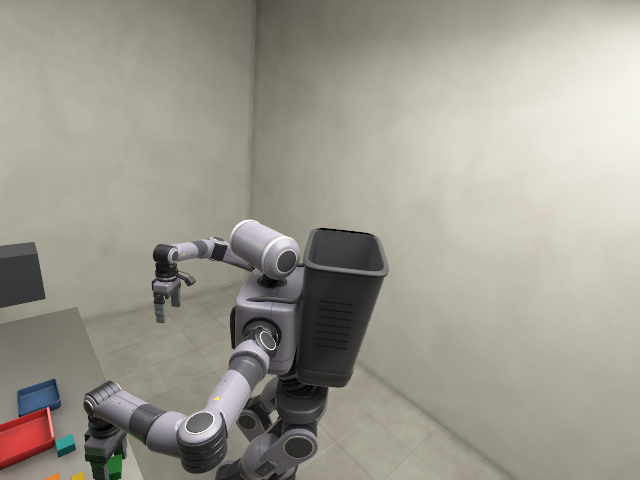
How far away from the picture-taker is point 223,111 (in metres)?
2.950

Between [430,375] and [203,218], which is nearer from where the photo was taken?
[430,375]

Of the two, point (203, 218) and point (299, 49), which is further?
point (203, 218)

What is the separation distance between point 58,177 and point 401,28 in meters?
2.400

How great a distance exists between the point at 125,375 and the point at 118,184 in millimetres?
1375

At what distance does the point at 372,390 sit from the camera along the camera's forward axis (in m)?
2.320

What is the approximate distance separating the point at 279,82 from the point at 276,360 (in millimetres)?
2404

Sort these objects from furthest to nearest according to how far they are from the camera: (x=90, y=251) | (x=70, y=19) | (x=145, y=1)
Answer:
(x=90, y=251)
(x=145, y=1)
(x=70, y=19)

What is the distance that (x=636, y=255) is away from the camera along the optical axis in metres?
1.312

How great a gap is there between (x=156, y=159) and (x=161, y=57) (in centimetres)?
74.3

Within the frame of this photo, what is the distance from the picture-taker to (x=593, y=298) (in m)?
1.432

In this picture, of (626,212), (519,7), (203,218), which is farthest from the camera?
(203,218)

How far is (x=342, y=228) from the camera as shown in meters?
2.484

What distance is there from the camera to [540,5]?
1422 millimetres

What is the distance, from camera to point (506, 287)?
5.536 feet

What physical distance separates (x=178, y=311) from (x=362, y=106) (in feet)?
7.423

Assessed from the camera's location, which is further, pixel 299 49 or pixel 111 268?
pixel 111 268

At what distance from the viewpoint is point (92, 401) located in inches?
29.03

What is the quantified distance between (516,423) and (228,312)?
2262 millimetres

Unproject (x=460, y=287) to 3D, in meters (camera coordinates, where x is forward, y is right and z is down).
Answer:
(1.868, 0.767, 0.259)

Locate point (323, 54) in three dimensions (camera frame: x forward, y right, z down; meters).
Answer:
(2.375, 0.024, -1.287)

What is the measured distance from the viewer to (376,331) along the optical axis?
2.381 meters

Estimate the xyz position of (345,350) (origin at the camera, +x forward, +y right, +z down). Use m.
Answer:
(1.036, 0.077, 0.334)
